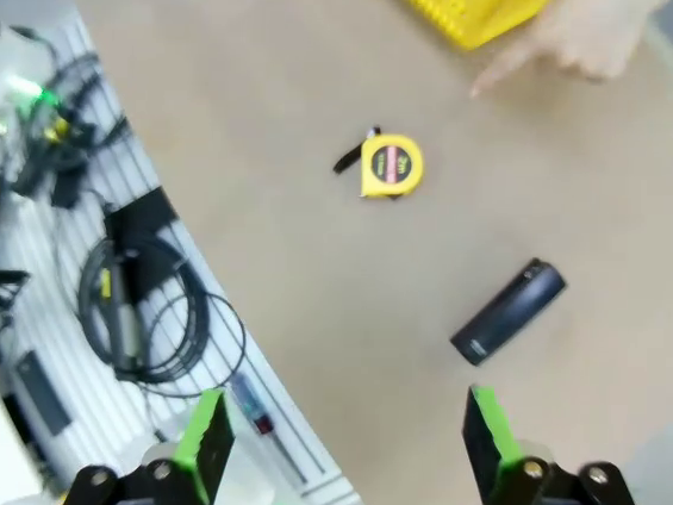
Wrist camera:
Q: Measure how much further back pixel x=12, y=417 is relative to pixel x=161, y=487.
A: 513 millimetres.
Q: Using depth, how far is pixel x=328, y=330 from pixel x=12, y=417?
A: 660 millimetres.
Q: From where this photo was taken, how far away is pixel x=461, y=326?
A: 401 millimetres.
